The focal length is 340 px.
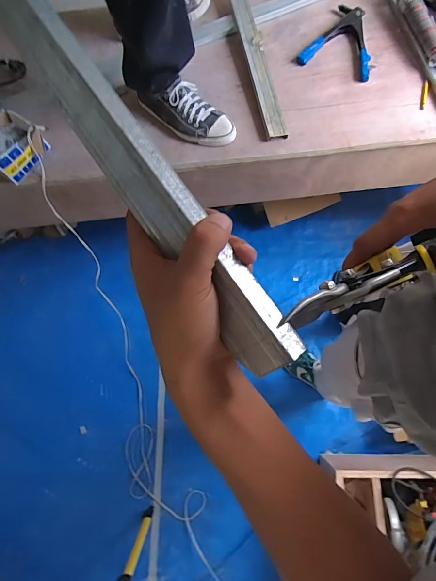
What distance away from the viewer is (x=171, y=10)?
2.195 feet

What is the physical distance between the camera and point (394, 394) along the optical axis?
1.306ft

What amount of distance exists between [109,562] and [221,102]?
60.77 inches

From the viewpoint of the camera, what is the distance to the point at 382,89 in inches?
33.29

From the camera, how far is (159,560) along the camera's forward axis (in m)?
1.282

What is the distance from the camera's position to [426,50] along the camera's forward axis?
0.815 metres

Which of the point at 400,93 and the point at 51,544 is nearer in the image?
the point at 400,93

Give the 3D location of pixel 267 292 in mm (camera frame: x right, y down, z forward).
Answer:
(214, 0, 1444)

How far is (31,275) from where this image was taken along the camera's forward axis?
159.1 cm

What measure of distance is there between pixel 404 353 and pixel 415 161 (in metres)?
0.746

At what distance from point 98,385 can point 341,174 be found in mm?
1217

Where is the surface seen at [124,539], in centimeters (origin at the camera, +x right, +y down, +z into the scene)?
(-32.3, 86.3, 127.9)

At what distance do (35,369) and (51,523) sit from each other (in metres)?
0.562

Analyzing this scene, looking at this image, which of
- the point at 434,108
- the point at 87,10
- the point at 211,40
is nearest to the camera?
the point at 434,108

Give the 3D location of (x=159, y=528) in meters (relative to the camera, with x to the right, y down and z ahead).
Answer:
(-0.204, 0.830, 1.281)

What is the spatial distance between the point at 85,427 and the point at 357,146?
4.539 feet

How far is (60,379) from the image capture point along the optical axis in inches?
57.74

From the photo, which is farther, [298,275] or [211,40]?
[298,275]

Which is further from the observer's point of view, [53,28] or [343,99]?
[343,99]

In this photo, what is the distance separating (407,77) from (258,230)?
787 mm

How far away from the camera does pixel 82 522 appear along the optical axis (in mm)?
1338

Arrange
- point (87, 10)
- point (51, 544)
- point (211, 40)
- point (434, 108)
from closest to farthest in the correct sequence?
point (434, 108) → point (211, 40) → point (87, 10) → point (51, 544)

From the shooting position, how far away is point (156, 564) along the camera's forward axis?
127.1cm
